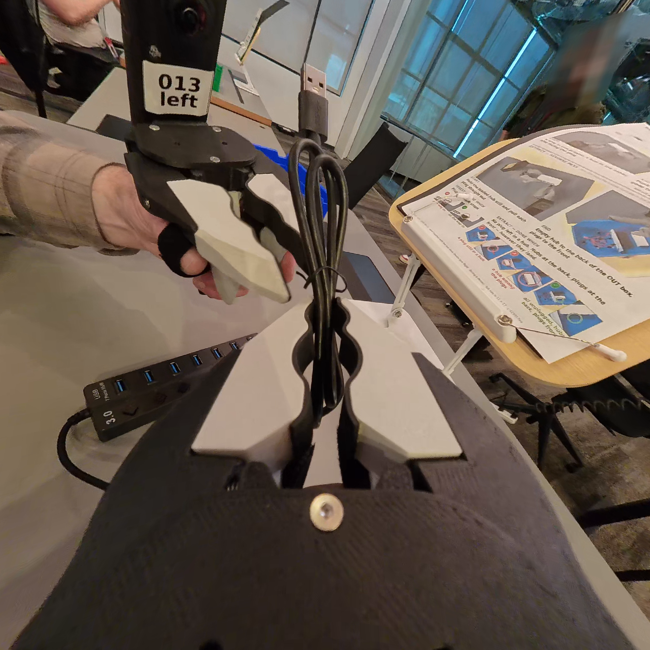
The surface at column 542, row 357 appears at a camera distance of 254 millimeters.
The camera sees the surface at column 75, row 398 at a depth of 238 millimeters.
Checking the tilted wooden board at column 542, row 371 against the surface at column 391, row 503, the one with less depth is the surface at column 391, row 503.
